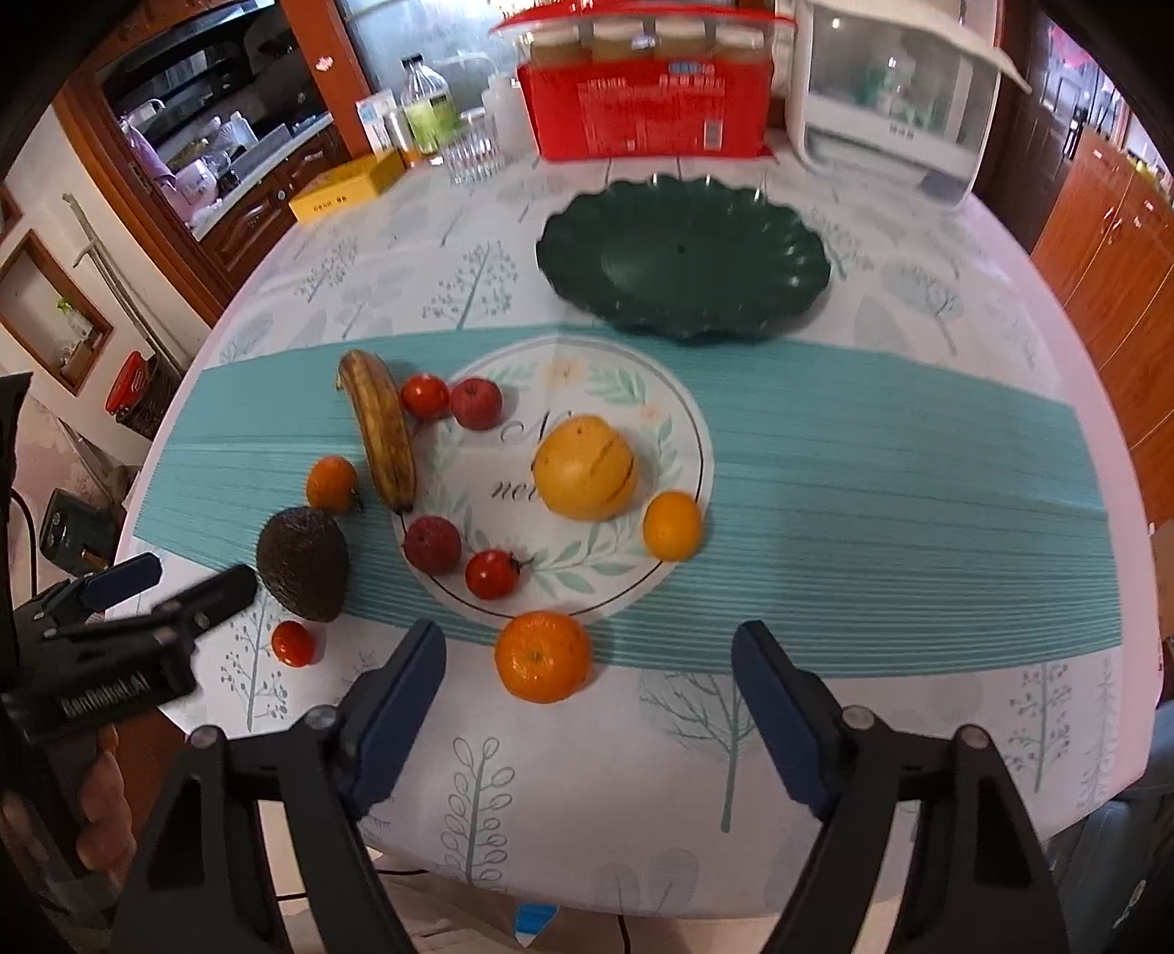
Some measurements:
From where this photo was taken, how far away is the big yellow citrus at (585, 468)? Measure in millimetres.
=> 210
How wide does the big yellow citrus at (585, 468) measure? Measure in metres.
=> 0.055
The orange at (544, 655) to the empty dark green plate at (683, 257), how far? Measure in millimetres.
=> 318
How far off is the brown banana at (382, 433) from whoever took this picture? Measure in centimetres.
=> 25.1
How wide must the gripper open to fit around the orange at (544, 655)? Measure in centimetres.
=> 4.6
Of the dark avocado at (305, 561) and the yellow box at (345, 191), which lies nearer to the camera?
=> dark avocado
